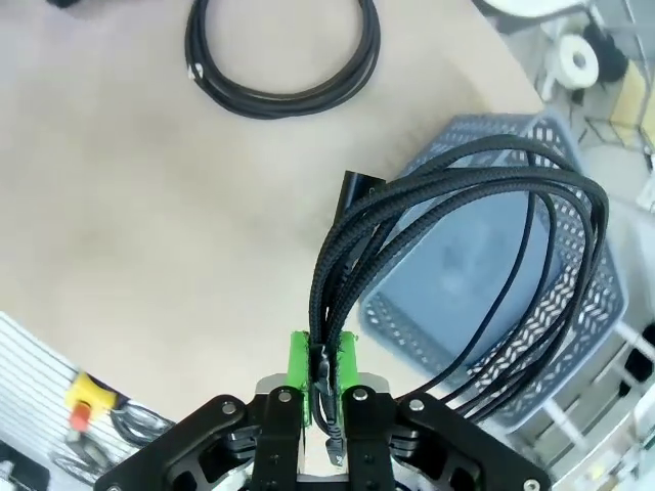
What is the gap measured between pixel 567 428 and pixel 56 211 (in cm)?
283.2

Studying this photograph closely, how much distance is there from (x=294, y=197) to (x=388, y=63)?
0.507ft

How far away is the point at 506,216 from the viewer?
39.5 cm

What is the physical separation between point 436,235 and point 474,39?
214 mm

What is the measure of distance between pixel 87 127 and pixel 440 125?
0.337 metres

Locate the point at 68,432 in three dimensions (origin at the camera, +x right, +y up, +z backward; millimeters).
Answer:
(-531, -371, -563)

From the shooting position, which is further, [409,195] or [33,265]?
[33,265]

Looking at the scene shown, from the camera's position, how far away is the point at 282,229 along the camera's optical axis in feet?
1.155

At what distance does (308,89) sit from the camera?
1.001ft

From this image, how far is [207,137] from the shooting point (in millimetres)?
305

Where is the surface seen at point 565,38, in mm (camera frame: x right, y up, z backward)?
(958, 857, -1084)

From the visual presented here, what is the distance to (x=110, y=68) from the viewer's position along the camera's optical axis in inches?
10.19

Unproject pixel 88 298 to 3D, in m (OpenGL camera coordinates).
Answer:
(-0.253, -0.049, -0.336)

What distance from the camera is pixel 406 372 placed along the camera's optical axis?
1.519ft

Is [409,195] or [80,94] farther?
[80,94]

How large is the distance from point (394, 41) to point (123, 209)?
0.976 ft

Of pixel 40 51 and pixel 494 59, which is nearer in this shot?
pixel 40 51

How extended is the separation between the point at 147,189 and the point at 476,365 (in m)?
0.456

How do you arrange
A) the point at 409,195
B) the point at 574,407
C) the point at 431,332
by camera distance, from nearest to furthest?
the point at 409,195 → the point at 431,332 → the point at 574,407

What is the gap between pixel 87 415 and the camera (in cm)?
47.0

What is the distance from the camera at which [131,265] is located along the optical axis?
0.333m

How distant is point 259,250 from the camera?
355mm

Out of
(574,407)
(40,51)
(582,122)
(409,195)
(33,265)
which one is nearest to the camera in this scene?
(409,195)
